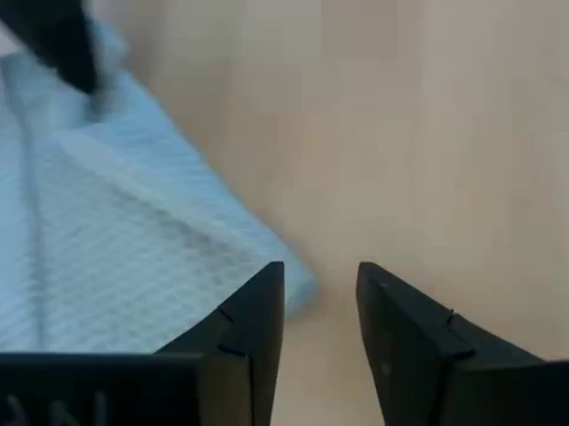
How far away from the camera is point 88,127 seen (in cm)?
18.9

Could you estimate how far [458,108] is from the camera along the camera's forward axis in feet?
0.512

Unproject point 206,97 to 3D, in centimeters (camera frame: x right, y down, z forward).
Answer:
(-3.9, -5.8, 19.4)

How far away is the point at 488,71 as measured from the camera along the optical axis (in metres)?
0.156

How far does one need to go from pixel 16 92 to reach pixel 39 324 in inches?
5.40

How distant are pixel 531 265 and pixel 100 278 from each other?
18.1 centimetres

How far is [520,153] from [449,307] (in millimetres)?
65

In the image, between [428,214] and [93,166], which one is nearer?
[428,214]

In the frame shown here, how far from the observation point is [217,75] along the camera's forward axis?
19.5cm

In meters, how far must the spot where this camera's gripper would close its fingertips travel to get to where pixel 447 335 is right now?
0.048

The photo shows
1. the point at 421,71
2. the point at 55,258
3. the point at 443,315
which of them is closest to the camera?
the point at 443,315

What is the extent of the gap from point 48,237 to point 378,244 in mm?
162

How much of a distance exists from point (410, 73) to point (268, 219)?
8.8 centimetres

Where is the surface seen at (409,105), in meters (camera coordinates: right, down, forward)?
(0.053, -0.045, 0.162)

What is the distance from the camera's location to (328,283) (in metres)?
0.156

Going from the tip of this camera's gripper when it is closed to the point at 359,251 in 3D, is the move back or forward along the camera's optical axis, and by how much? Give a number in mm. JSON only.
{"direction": "forward", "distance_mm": 45}

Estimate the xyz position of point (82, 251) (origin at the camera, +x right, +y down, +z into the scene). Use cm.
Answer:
(-9.8, 1.9, 18.6)

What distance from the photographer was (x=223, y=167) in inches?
7.17

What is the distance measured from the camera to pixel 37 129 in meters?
0.211

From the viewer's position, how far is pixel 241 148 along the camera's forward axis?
182 millimetres

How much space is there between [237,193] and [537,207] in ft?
0.396

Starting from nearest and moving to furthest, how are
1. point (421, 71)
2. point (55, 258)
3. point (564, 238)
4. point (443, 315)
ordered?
point (443, 315) < point (564, 238) < point (421, 71) < point (55, 258)

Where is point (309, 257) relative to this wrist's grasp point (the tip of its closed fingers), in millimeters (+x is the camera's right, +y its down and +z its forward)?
(0, -1, 51)

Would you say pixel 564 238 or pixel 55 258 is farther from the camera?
pixel 55 258

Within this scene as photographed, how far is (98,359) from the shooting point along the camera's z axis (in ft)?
0.115

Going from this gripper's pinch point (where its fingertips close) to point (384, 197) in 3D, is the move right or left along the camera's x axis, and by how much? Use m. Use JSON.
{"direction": "right", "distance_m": 0.030}

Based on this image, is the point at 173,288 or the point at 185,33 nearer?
the point at 173,288
